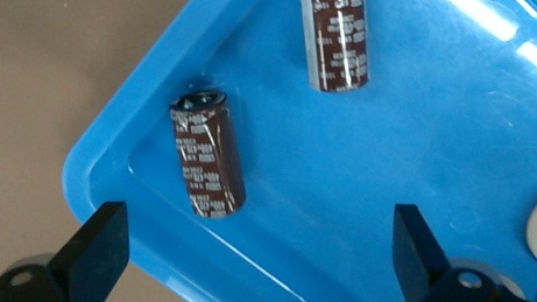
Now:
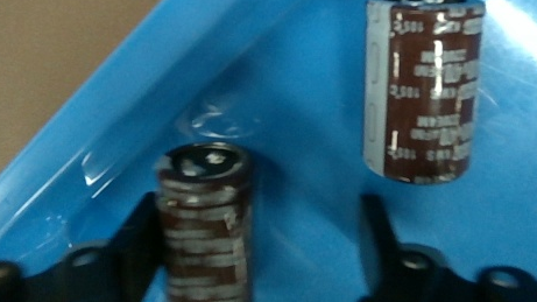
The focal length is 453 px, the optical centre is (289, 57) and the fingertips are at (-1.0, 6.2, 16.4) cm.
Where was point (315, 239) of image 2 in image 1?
[282, 138]
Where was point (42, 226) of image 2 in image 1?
[115, 158]
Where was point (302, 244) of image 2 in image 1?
[275, 143]
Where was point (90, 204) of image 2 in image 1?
[142, 141]
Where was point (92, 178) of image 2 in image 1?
[144, 123]
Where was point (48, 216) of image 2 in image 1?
[119, 150]
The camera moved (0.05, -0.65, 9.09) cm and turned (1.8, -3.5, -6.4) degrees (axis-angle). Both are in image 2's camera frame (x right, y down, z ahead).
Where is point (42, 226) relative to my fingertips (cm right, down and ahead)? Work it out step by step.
Same point in image 1: (115, 158)
Lens distortion: small
Without the rotation = (115, 158) rotated by (-1.8, 3.5, 6.4) degrees = (134, 152)
Disparity in x = 134 − 42 = 92 px
Pixels from centre = 134 − 289 = -155 px
Depth = (focal length × move right − pixels from centre × move ahead) ÷ disparity = (453 × 0.05 − (-155) × 9.09) ÷ 92 = (22.65 − (-1408.95)) ÷ 92 = 1431.6 ÷ 92 = 15.6 cm
Right of the camera = (x − centre x) × depth ÷ focal length = (42 − 289) × 15.6 ÷ 453 = -8.5 cm
Down from the camera = (y − centre y) × depth ÷ focal length = (226 − 57) × 15.6 ÷ 453 = 5.8 cm
Offset = (right, down, depth) − fingertips = (-8.5, 5.8, 15.6) − (-1.0, 6.2, 16.4) = (-7.5, -0.4, -0.8) cm
Between the fingers? no
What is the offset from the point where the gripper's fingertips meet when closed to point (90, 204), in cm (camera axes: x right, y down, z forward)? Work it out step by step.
Same point in image 1: (142, 141)
Lens distortion: small
Without the rotation = (142, 141) rotated by (-1.8, 3.5, 6.4) degrees = (162, 139)
Disparity in x = 162 − 90 = 72 px
Pixels from centre = 162 − 289 = -127 px
Depth = (focal length × move right − pixels from centre × move ahead) ÷ disparity = (453 × 0.05 − (-127) × 9.09) ÷ 72 = (22.65 − (-1154.43)) ÷ 72 = 1177.08 ÷ 72 = 16.3 cm
Right of the camera = (x − centre x) × depth ÷ focal length = (90 − 289) × 16.3 ÷ 453 = -7.2 cm
Down from the camera = (y − centre y) × depth ÷ focal length = (204 − 57) × 16.3 ÷ 453 = 5.3 cm
Offset = (right, down, depth) − fingertips = (-7.2, 5.3, 16.3) − (-1.0, 6.2, 16.4) = (-6.2, -0.9, -0.1) cm
Between the fingers? no
